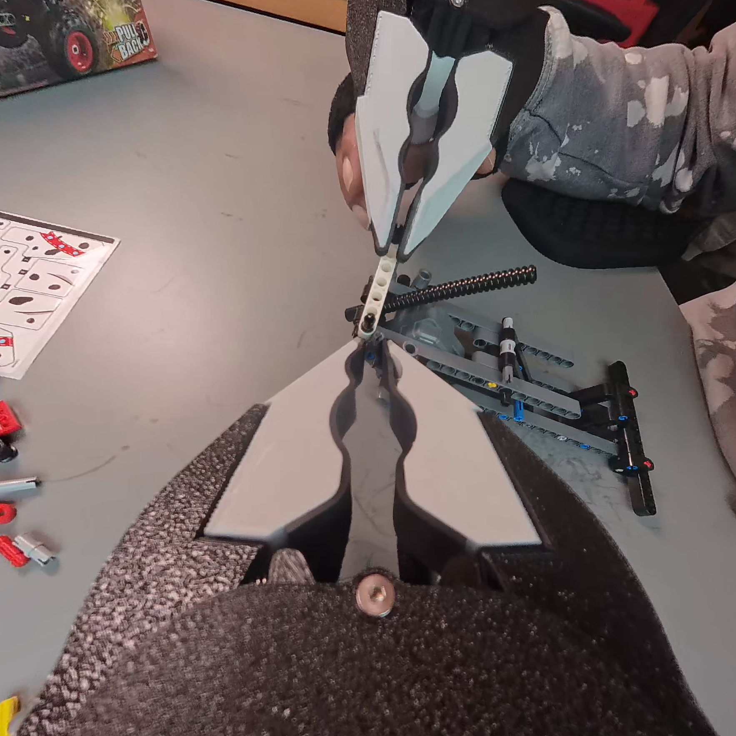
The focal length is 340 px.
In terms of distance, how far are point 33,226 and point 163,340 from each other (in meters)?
0.122

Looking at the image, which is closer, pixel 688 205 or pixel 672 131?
pixel 672 131

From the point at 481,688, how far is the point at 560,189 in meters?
0.375

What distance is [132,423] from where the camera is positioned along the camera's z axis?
0.556 feet

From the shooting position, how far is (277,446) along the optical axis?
83 millimetres

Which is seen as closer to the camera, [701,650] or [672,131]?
[701,650]

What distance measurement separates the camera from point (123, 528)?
14.7 centimetres

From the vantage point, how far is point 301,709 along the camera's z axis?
4.0cm

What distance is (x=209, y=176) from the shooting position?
10.75 inches

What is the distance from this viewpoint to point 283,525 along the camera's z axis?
6.5 centimetres

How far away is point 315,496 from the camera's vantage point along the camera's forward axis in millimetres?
71

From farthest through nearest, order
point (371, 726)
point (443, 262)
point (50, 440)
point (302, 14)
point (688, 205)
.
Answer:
point (302, 14) → point (688, 205) → point (443, 262) → point (50, 440) → point (371, 726)

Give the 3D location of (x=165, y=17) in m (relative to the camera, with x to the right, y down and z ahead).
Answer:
(-0.226, -0.390, 0.391)

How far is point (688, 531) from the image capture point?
0.627 feet

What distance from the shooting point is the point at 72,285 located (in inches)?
7.99

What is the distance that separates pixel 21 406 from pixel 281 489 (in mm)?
175

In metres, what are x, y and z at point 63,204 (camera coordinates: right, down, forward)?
(-0.204, -0.109, 0.232)

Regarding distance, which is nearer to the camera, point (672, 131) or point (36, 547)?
point (36, 547)

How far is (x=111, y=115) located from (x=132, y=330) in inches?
8.78

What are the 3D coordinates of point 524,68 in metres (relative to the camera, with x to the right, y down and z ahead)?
(0.071, -0.136, 0.157)

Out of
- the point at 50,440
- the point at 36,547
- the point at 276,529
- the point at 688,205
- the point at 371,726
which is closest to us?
the point at 371,726

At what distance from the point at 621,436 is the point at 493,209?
22.9 cm

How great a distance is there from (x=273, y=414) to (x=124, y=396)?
0.129 m
